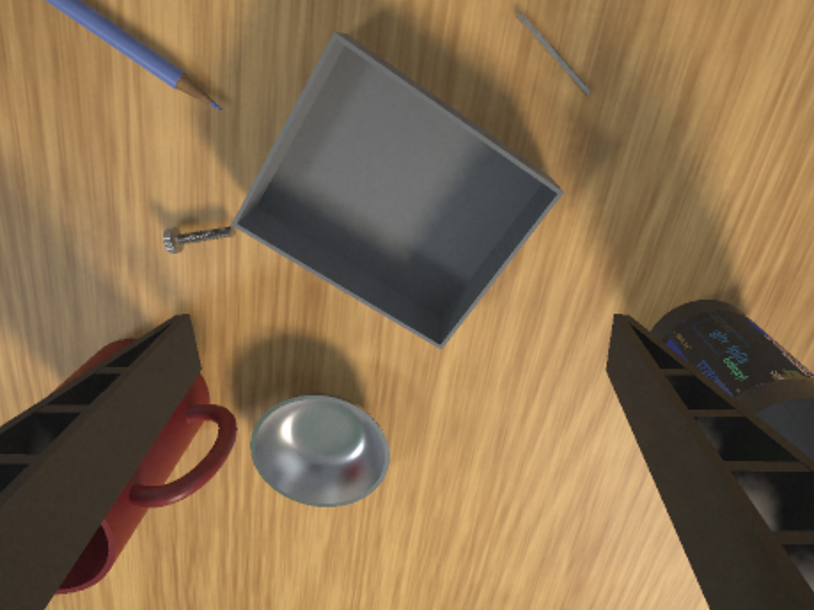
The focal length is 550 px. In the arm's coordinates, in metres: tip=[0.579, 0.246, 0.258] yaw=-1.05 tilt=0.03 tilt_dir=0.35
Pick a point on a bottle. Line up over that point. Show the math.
Bottle: at (775, 391)
Going straight down, the gripper lands at: (422, 184)
Error right in the image ≈ 0.152 m
Error up in the image ≈ -0.072 m
Image right, in the arm's axes = (cos(yaw), sin(yaw)) = (cos(-1.05), sin(-1.05)) = (0.498, -0.867)
Image up, in the arm's axes = (-sin(yaw), cos(yaw)) = (0.867, 0.498)
Move = error right × image right + error up × image up = 0.152 × (0.498, -0.867) + (-0.072) × (0.867, 0.498) = (0.013, -0.168) m
Target = tip + move = (0.579, 0.246) + (0.013, -0.168) = (0.592, 0.078) m
Length of the move = √(0.013² + (-0.168)²) = 0.169 m
Already lined up (within 0.02 m)? 0.169 ≥ 0.02, so no
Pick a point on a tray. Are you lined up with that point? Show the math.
Tray: at (394, 194)
Going straight down, the gripper lands at: (422, 184)
Error right in the image ≈ -0.016 m
Error up in the image ≈ -0.005 m
Image right, in the arm's axes = (cos(yaw), sin(yaw)) = (cos(-1.05), sin(-1.05)) = (0.498, -0.867)
Image up, in the arm's axes = (-sin(yaw), cos(yaw)) = (0.867, 0.498)
Move = error right × image right + error up × image up = -0.016 × (0.498, -0.867) + (-0.005) × (0.867, 0.498) = (-0.012, 0.011) m
Target = tip + move = (0.579, 0.246) + (-0.012, 0.011) = (0.567, 0.257) m
Length of the move = √((-0.012)² + 0.011²) = 0.016 m
Lined up (within 0.02 m)? 0.016 < 0.02, so yes
